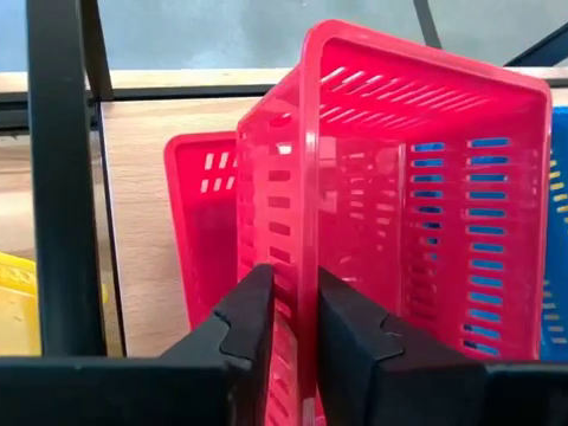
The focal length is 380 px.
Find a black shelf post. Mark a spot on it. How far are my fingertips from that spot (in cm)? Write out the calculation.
Where the fingertips would meet: at (295, 283), depth ≈ 11.0 cm
Black shelf post: at (65, 178), depth ≈ 7.7 cm
Ahead = object depth − fingertip depth = 7.7 − 11.0 = -3.3 cm
Right of the fingertips ≈ -4.9 cm
Down from the fingertips ≈ -2.7 cm
Total distance = √(ahead² + right² + down²) = √((-3.3)² + (-4.9)² + (-2.7)²) = 6.5 cm
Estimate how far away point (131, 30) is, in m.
1.187
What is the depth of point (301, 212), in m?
0.086
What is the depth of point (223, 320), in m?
0.071
